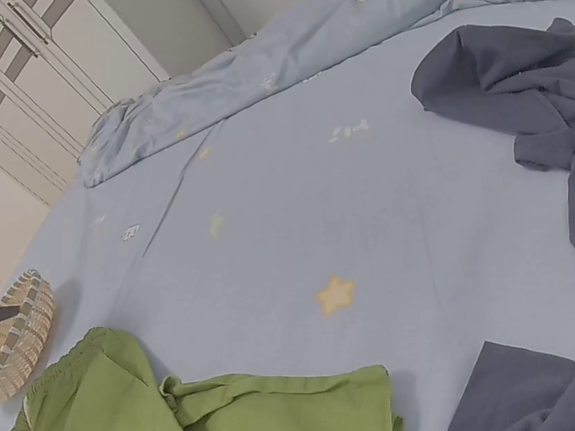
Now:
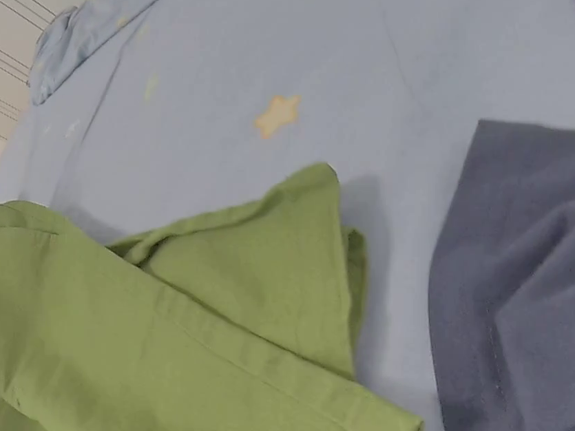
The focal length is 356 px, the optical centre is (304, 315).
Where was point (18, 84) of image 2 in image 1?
[65, 155]
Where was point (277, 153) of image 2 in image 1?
[335, 332]
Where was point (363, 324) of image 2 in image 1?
out of view
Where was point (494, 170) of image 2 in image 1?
[491, 382]
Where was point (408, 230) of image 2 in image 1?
[430, 415]
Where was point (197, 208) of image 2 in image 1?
[267, 361]
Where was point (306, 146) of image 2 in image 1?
[359, 333]
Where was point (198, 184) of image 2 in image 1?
[268, 340]
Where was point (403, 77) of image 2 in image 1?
[434, 288]
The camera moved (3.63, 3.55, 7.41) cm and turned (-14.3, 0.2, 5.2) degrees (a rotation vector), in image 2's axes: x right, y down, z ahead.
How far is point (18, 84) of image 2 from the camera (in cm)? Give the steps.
Match in image 1: (65, 155)
Lens distortion: too large to triangulate
Depth by eye ≈ 123.6 cm
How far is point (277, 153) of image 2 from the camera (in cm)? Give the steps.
Match in image 1: (335, 332)
Lens distortion: too large to triangulate
Depth by eye ≈ 19.2 cm
